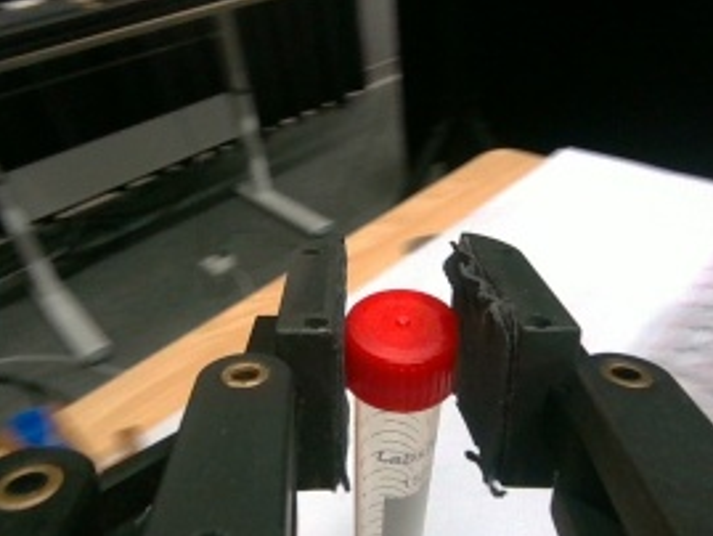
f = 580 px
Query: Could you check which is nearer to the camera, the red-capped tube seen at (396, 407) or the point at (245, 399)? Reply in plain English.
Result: Looking at the red-capped tube seen at (396, 407) and the point at (245, 399), the camera sits closer to the point at (245, 399).
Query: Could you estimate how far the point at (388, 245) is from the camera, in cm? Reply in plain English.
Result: The point at (388, 245) lies at roughly 61.8 cm from the camera.
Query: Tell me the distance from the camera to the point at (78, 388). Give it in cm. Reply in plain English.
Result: The z-distance from the camera to the point at (78, 388) is 135.2 cm.
